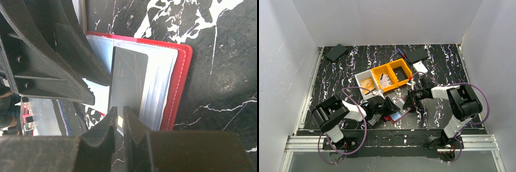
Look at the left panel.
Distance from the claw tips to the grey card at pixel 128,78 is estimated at 0.03 m.
